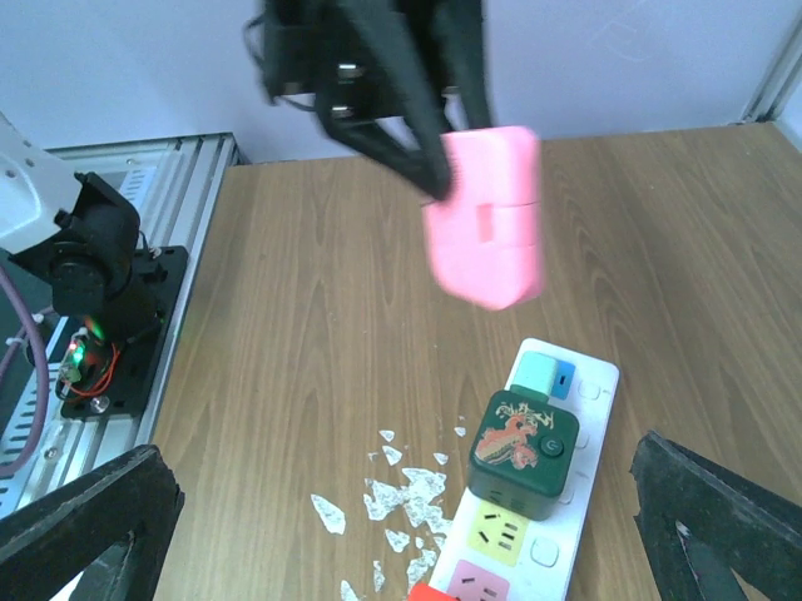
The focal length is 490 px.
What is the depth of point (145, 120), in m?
0.645
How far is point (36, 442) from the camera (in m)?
0.388
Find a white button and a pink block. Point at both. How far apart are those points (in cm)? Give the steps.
White button: at (544, 550), depth ≈ 30.8 cm
Pink block: at (483, 234), depth ≈ 18.0 cm
Gap across the image ≈ 19.1 cm
Depth gap = 30.8 − 18.0 = 12.8 cm
Distance = √(gap across the image² + depth gap²) = √(19.1² + 12.8²) = 23.0 cm
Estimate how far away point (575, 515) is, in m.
0.322
